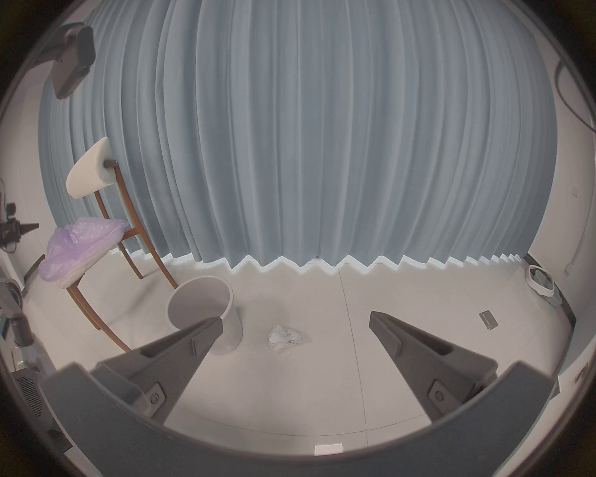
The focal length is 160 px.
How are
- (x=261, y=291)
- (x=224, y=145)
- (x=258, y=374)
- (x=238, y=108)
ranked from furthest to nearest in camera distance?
(x=261, y=291)
(x=224, y=145)
(x=238, y=108)
(x=258, y=374)

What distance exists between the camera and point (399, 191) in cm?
63.6

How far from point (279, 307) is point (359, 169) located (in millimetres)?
699

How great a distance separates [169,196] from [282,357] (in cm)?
93.7

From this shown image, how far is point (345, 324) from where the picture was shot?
0.597 meters

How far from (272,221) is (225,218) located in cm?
23.1

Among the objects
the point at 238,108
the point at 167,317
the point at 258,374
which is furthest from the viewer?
the point at 238,108

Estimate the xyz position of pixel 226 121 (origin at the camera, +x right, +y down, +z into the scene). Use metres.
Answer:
(-0.314, -0.519, 0.563)

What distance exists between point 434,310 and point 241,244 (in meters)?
1.062

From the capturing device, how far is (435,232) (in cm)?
71.8

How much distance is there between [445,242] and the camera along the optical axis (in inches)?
29.23

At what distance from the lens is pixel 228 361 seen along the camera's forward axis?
469mm

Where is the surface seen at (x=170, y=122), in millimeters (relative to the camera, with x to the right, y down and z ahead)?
(-551, -510, 473)

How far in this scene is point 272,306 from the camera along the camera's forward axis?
684 millimetres

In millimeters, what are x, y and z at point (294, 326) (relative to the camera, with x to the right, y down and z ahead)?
(-16, 349, 607)

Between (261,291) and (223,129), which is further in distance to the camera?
(261,291)

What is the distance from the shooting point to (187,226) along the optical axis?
29.36 inches

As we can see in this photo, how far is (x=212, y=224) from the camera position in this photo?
80.8 cm

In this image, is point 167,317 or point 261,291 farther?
point 261,291

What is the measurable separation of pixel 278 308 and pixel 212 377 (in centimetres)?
38.7

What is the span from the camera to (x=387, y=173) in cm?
57.9

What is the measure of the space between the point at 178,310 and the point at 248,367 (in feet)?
1.028
